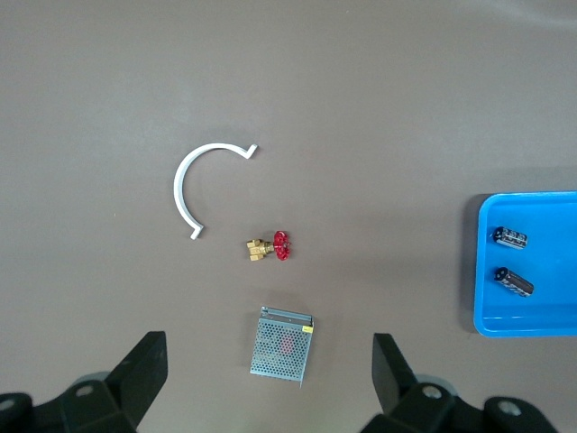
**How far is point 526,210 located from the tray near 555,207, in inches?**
That's roughly 2 inches.

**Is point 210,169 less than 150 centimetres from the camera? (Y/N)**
Y

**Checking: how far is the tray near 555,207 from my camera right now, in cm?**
It's about 63 centimetres away.

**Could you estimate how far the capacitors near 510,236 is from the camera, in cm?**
The camera is 61 centimetres from the capacitors near 510,236.

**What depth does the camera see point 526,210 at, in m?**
Around 0.63 metres.

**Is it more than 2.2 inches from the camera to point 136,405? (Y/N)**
Y

